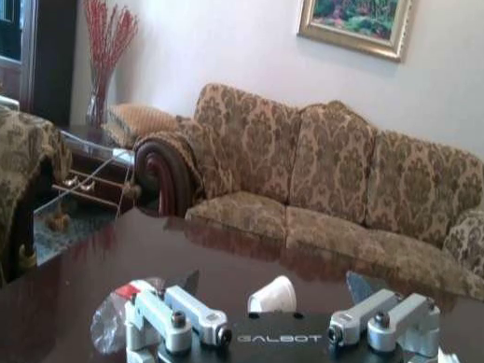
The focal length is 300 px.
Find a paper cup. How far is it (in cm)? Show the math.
Pixel: (276, 297)
Endpoints: (253, 294), (295, 294)
Size in pixels = 295 − 253 = 42 px
Real size ≈ 9.9 cm
Distance from the camera = focal length × real size / size in pixels = 300 × 9.9 / 42 = 70.7 cm
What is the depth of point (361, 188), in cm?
209.9
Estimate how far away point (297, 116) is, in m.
2.179
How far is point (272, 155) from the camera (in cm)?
212.7
